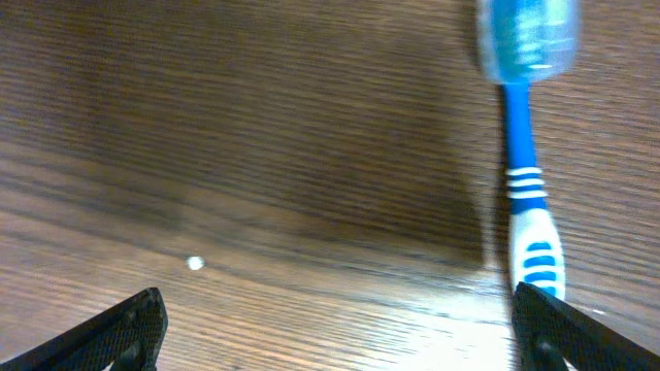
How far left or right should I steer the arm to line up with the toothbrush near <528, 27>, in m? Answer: right: 0.051 metres
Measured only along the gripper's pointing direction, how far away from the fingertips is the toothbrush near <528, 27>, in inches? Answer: 0.8 inches
